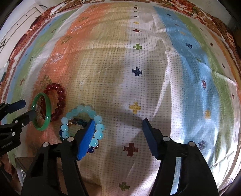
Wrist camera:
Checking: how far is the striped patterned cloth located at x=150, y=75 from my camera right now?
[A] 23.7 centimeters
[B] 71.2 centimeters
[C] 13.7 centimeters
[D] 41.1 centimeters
C
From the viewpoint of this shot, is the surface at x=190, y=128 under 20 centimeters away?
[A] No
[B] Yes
B
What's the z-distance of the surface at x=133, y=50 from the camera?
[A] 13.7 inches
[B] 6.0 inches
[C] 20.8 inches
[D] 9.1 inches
B
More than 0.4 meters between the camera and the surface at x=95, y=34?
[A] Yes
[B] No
B
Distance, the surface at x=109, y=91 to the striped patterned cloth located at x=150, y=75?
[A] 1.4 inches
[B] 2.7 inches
B
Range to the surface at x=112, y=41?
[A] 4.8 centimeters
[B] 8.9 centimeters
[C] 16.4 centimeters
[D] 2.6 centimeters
C
